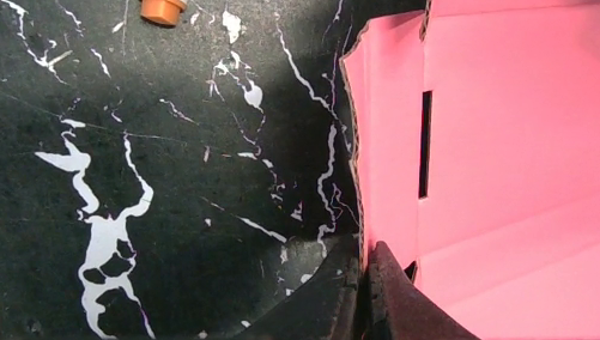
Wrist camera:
[request] Next, the distance between the spot at pixel column 121, row 158 and the spot at pixel column 455, row 49. Give it in inches.
[reply] 4.1 inches.
[request] Tell me how far it is between the spot at pixel column 127, row 98 and the spot at pixel column 151, row 275. Give it in inches.
[reply] 2.2 inches.
[request] What's nearer the camera in this picture, the spot at pixel column 127, row 98 or the spot at pixel column 385, row 259?
[reply] The spot at pixel column 385, row 259.
[request] Where along the depth axis is the spot at pixel column 95, row 65, counting from the camera (inches)?
[reply] 6.2 inches.
[request] Say the depth of the spot at pixel column 151, row 275. Give it in inches.
[reply] 6.7 inches.
